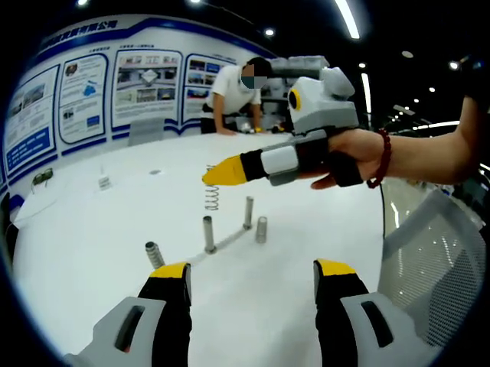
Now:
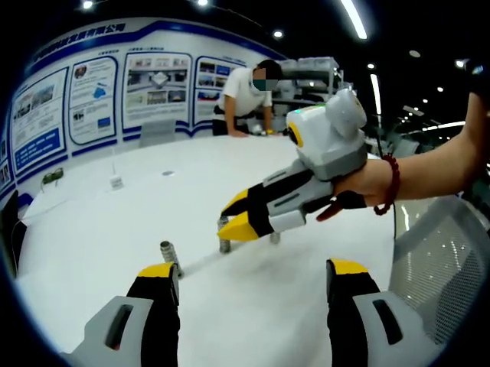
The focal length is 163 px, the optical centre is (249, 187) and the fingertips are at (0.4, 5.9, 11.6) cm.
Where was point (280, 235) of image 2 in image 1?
[266, 234]
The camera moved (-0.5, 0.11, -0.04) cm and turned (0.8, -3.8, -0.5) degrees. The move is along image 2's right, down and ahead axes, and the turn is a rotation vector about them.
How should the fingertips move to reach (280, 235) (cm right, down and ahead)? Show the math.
Match in image 1: (266, 234)
Lens distortion: small
Corrected for the turn = (266, 234) rotated by (-0.8, 3.8, 0.5) degrees = (277, 237)
Shift in x = 277 − 280 = -3 px, too small to triangulate
Depth by eye ≈ 25.7 cm
Right of the camera ≈ 5.2 cm
Down from the camera ≈ 7.9 cm
Offset = (right, down, depth) − fingertips = (5.2, 7.9, 25.7) − (0.4, 5.9, 11.6) = (4.8, 2.0, 14.1) cm
Would the fingertips close on that exact spot? no
